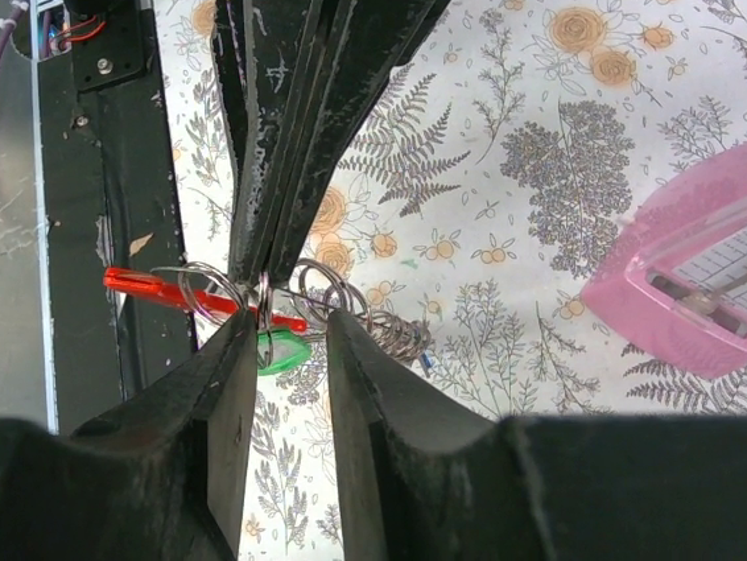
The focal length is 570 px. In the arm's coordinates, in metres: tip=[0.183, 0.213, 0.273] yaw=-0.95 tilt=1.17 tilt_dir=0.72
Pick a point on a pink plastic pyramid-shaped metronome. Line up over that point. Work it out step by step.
Pink plastic pyramid-shaped metronome: pixel (722, 276)
Spot straight below the gripper: (385, 382)
Error right in the image ≈ 0.178 m
Error up in the image ≈ 0.041 m
Image right, in the arm's axes = (cos(yaw), sin(yaw)) = (cos(-0.95), sin(-0.95)) = (0.582, -0.813)
Image up, in the arm's axes = (-sin(yaw), cos(yaw)) = (0.813, 0.582)
Move = error right * image right + error up * image up = 0.178 * (0.582, -0.813) + 0.041 * (0.813, 0.582) = (0.137, -0.121) m
Goal = tip + move = (0.183, 0.213) + (0.137, -0.121) = (0.320, 0.092) m
Distance to move = sqrt(0.137^2 + (-0.121)^2) = 0.183 m
Lined up before moving (within 0.02 m)? 0.183 >= 0.02, so no
